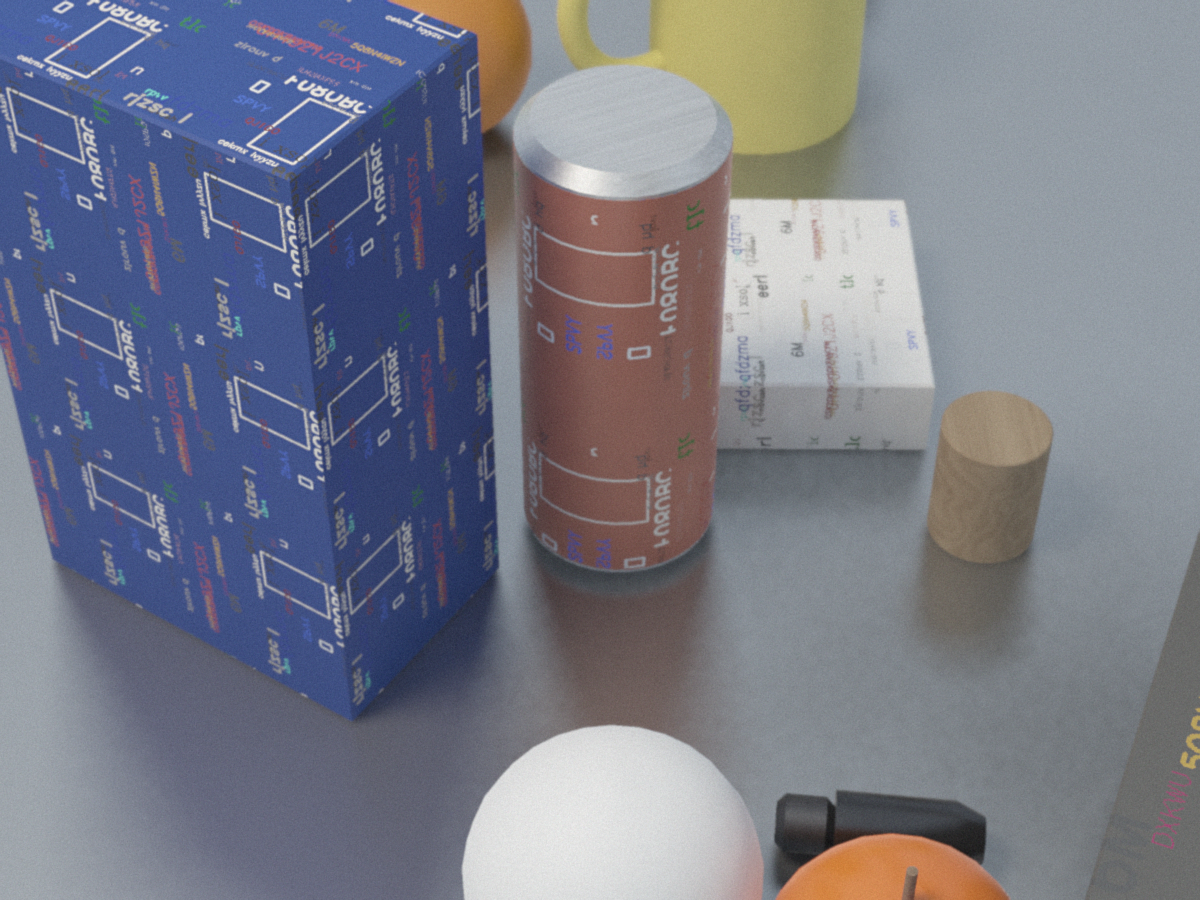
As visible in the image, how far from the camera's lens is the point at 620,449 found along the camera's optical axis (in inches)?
22.21

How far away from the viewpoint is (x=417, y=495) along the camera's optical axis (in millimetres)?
544

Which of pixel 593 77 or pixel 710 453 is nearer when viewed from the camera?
pixel 593 77

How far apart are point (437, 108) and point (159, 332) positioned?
0.277ft

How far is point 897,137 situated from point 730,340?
0.505 ft

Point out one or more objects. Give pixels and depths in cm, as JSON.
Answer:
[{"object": "plug", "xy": [874, 816], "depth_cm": 51.9}, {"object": "box", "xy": [254, 319], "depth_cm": 48.0}]

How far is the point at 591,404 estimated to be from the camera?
55.5 cm

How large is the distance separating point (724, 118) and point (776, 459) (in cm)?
13.5

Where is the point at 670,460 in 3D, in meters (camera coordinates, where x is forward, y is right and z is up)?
(0.572, 0.018, -0.003)

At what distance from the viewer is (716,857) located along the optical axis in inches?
18.25

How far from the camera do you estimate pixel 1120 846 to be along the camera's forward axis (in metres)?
0.416

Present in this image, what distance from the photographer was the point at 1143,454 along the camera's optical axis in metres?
0.636

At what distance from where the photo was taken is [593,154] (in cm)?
51.5

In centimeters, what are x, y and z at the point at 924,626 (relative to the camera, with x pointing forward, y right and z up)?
(58.7, 8.7, -4.7)

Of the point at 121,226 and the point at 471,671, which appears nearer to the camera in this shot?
the point at 121,226

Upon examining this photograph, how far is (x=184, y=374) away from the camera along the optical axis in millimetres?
510

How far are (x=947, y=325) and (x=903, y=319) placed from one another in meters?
0.042
